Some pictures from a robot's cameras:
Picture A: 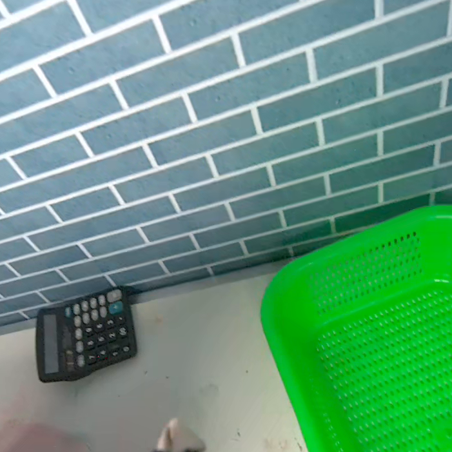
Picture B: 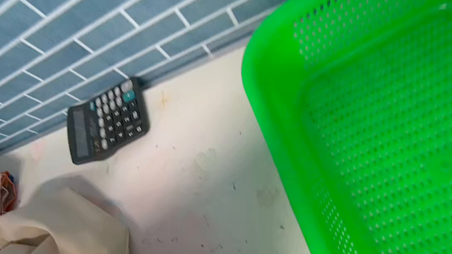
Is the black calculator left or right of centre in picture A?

left

